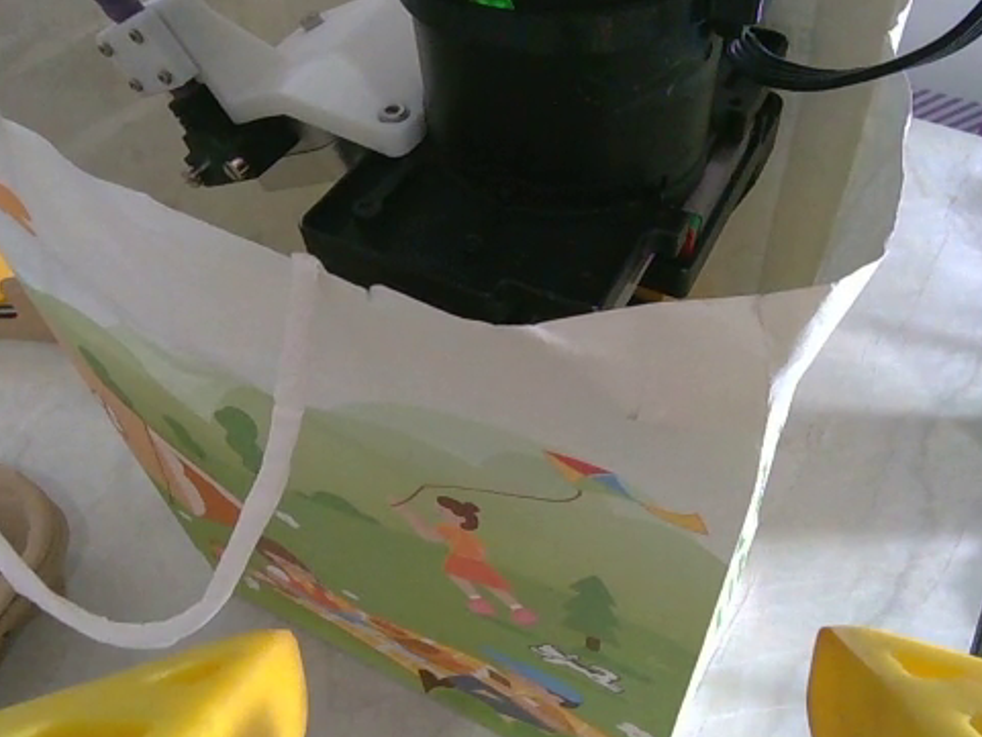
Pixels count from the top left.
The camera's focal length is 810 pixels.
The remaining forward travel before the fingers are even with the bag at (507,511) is 60 millimeters.
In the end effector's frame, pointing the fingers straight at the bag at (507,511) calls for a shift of 8 millimeters to the left and 21 millimeters down.
